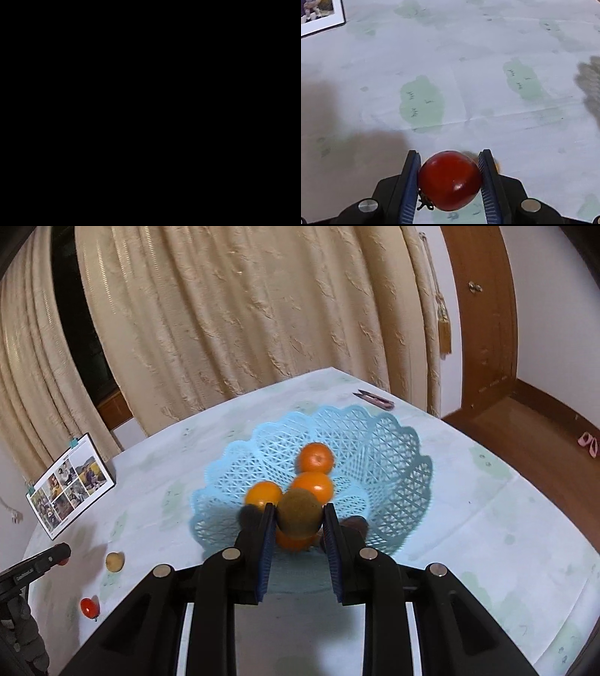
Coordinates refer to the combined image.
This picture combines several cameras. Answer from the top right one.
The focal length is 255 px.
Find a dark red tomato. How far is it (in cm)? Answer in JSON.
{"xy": [449, 179], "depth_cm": 10.5}
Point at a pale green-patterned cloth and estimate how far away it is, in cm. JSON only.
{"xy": [369, 87], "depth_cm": 25.3}
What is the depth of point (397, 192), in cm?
8.7
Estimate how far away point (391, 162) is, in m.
0.198
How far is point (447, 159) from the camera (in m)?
0.111
